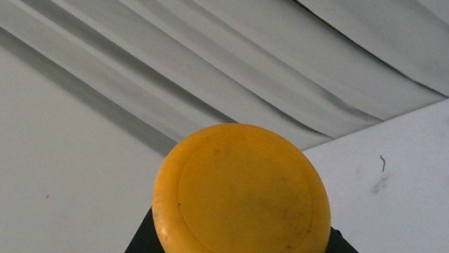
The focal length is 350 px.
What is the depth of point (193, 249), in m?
0.062
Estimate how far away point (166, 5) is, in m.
0.536
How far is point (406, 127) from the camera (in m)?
0.522
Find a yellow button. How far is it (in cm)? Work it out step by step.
Location: (241, 205)
Endpoints: (153, 211), (329, 211)
Span in pixels = 329 - 153 = 176 px
True span ≈ 3.5 cm
Distance from the camera = focal length × true span / span in pixels = 350 × 3.5 / 176 = 7.0 cm
